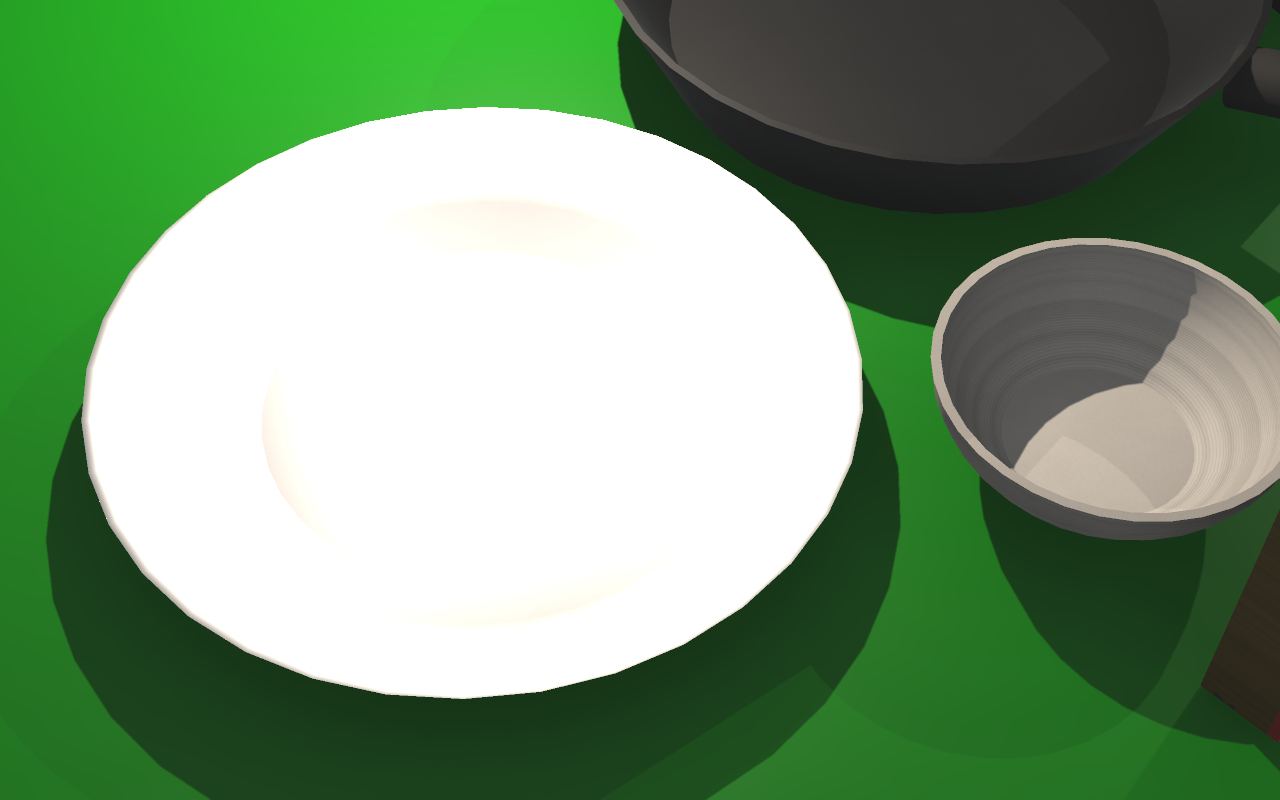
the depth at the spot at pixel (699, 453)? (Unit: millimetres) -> 568
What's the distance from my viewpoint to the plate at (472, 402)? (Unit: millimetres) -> 582
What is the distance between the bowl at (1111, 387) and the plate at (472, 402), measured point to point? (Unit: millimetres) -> 200
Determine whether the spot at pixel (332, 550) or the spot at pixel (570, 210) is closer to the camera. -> spot at pixel (332, 550)
